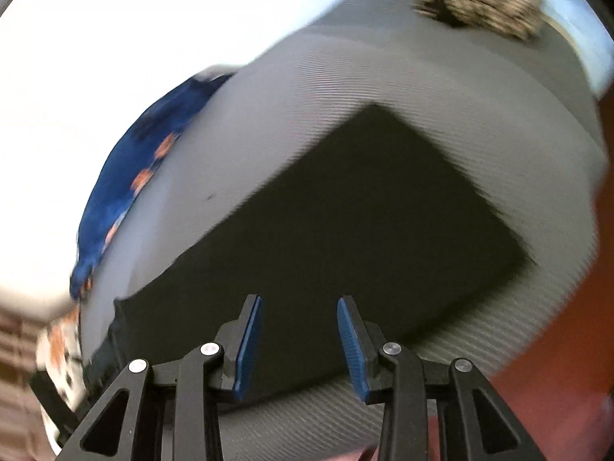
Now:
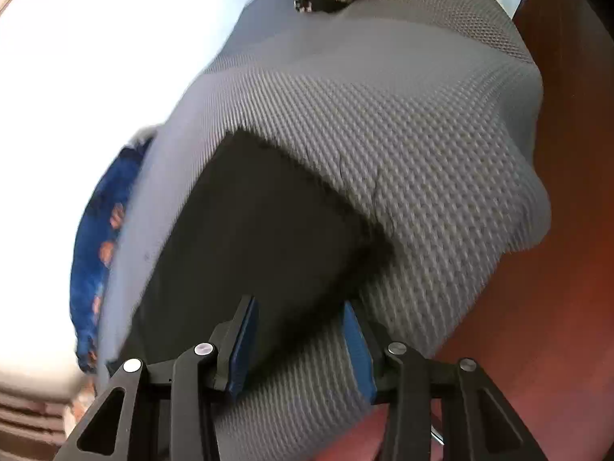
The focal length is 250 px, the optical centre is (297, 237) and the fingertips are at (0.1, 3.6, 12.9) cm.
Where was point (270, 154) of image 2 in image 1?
[417, 141]
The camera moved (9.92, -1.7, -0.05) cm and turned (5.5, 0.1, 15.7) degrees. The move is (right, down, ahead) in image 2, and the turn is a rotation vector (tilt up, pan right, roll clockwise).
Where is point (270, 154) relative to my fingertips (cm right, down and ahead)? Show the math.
Match in image 1: (417, 141)
Lens distortion: too large to triangulate
Depth ≈ 16.9 cm
Right of the camera ≈ -1.9 cm
Down from the camera ≈ -5.9 cm
Offset = (right, down, depth) − fingertips = (-1.9, -5.9, 16.9) − (0.1, 3.6, 12.9) = (-2.0, -9.5, 4.0) cm
If I closed now, would that point be between the fingertips? no
